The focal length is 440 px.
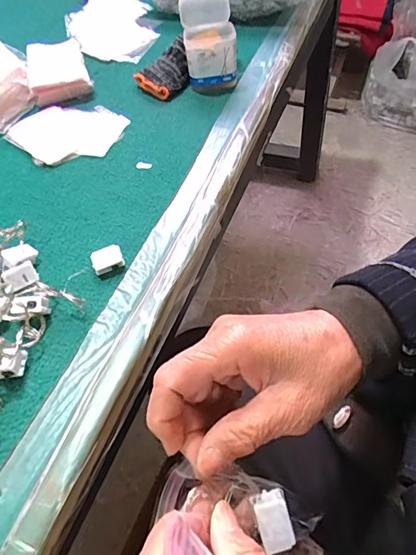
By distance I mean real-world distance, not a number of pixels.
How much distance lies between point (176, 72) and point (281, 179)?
78.5 cm

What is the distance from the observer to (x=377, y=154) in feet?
4.519

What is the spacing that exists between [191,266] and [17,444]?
198 millimetres

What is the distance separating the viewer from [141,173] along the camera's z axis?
1.578ft

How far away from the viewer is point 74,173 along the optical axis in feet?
1.606

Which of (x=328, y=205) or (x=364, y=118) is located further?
(x=364, y=118)

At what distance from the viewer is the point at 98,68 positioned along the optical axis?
2.104ft

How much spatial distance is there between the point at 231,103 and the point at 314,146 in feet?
2.686

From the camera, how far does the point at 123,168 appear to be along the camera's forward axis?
48.8cm

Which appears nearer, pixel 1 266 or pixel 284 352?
pixel 284 352

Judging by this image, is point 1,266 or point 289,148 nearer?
point 1,266

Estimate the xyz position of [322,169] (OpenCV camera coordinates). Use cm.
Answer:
(35.5, -33.5, 132.6)

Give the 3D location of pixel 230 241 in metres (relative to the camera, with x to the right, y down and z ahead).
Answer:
(0.060, -0.098, 1.172)

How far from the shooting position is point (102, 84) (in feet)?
1.998

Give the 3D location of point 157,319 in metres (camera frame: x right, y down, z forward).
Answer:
(-0.043, 0.034, 0.374)

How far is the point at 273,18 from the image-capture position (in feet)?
2.230

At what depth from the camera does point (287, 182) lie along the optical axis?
4.279 ft

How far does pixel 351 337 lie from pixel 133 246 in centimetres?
23.8

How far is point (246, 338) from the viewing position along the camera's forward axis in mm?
231

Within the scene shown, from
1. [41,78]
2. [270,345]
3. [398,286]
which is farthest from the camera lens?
[41,78]

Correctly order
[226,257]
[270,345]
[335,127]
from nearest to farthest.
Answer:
[270,345]
[226,257]
[335,127]

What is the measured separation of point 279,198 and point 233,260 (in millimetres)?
269

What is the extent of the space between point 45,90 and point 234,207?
302 millimetres
